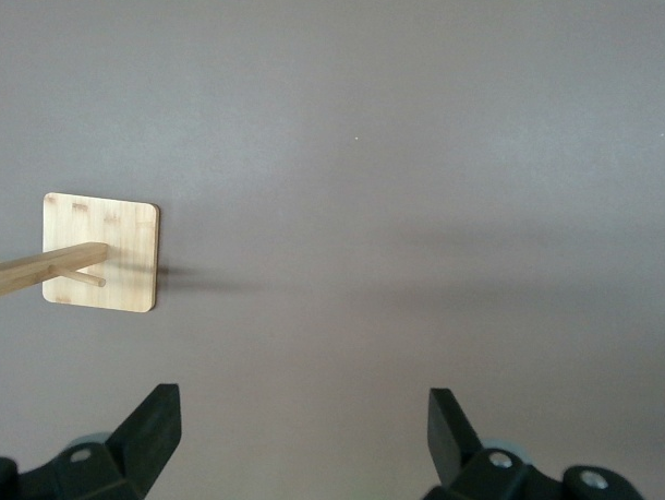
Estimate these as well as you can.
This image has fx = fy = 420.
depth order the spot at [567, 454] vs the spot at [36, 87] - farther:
the spot at [567, 454]
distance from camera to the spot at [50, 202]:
59.5 cm
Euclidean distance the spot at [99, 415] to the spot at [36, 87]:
49.2 cm
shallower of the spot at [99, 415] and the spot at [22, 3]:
the spot at [22, 3]
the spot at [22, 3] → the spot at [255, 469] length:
75.0 cm
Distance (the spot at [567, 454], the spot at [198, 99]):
78.0 cm
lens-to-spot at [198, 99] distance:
58.6 cm
